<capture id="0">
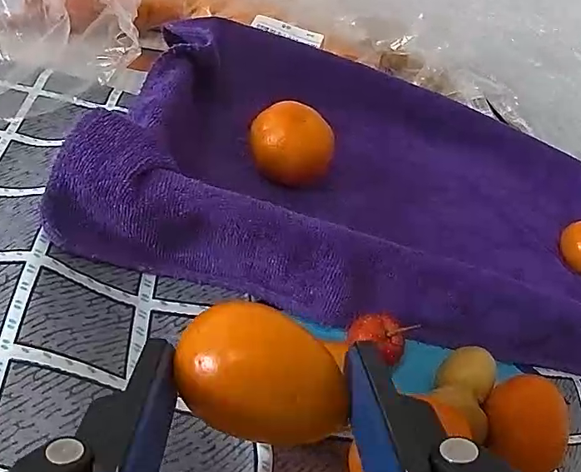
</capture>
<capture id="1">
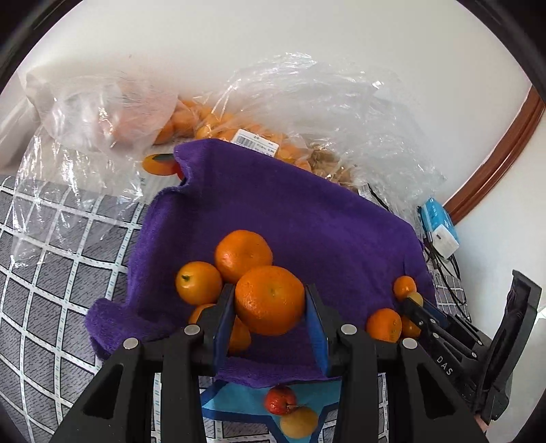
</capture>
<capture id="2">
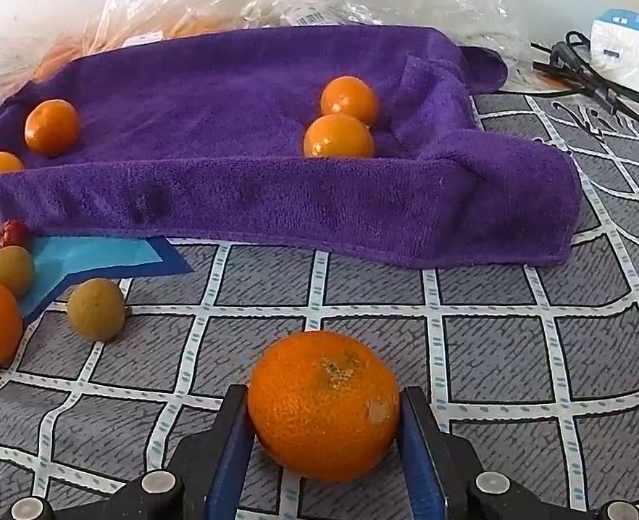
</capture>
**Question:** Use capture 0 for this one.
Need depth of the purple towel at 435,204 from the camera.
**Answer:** 11.7 inches

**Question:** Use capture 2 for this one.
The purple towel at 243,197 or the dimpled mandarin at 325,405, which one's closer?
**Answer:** The dimpled mandarin

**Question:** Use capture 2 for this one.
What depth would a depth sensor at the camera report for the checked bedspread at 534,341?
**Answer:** 5.5 inches

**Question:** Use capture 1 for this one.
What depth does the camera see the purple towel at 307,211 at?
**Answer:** 9.6 inches

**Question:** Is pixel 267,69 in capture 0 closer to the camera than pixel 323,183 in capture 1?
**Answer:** No

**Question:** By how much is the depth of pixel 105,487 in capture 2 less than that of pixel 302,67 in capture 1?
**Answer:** 3.3 inches

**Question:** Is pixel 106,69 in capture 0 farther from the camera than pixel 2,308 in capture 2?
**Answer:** Yes

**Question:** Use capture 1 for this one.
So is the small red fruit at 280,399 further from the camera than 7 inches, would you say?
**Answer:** No

